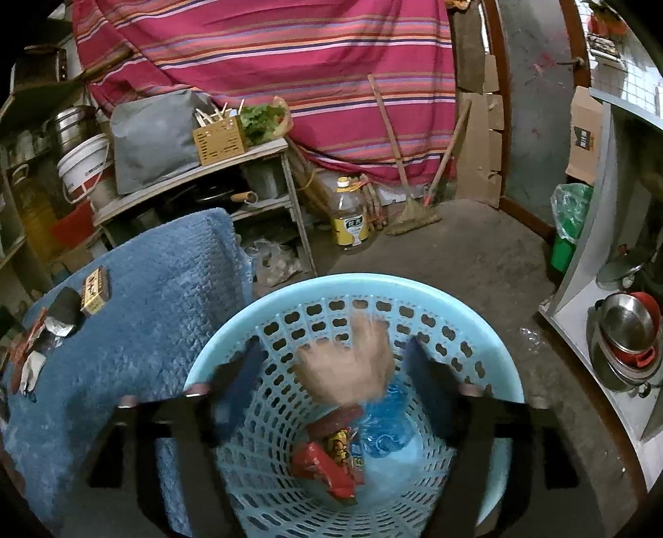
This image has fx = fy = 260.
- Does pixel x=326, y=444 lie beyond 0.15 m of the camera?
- Yes.
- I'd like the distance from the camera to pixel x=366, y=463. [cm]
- Around 27.2 cm.
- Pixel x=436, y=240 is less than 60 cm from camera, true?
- No.
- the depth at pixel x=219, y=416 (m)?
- Around 0.067 m.
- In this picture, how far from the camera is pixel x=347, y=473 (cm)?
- Around 24.1 cm.
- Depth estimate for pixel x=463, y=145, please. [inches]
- Around 48.2 in.
